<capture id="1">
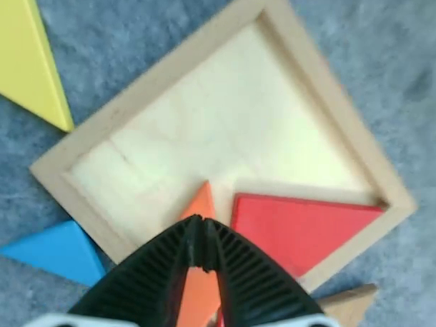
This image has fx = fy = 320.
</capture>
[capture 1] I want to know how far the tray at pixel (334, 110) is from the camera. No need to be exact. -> 14 cm
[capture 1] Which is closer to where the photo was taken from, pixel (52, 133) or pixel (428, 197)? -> Pixel (52, 133)
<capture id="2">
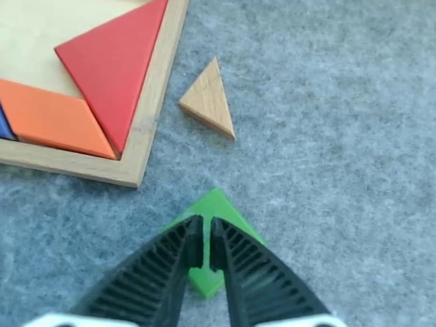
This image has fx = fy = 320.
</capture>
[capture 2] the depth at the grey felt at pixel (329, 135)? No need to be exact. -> 17 cm
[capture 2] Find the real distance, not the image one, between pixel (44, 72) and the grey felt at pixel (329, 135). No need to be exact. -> 15 cm
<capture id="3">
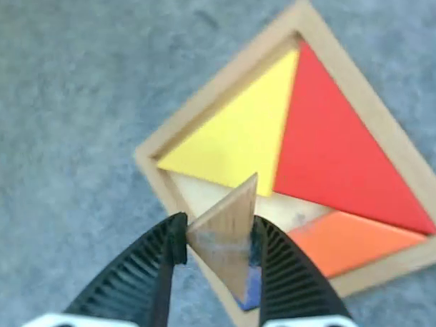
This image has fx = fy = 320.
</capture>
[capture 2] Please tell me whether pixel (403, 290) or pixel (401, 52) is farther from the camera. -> Pixel (401, 52)
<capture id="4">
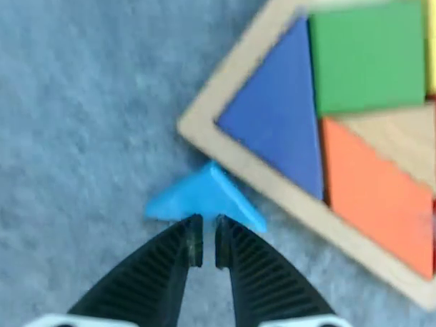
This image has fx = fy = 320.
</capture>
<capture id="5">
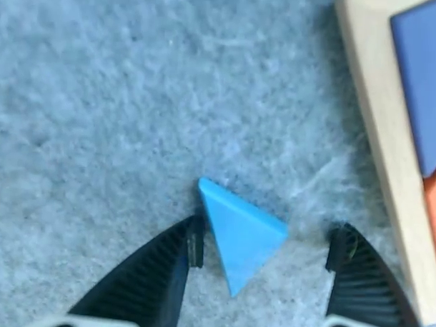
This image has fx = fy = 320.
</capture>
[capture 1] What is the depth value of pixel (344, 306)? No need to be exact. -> 15 cm
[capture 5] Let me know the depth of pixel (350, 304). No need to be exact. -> 8 cm
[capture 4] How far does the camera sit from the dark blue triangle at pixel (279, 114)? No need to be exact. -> 11 cm
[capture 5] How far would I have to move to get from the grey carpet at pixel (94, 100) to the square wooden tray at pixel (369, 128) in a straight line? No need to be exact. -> 8 cm
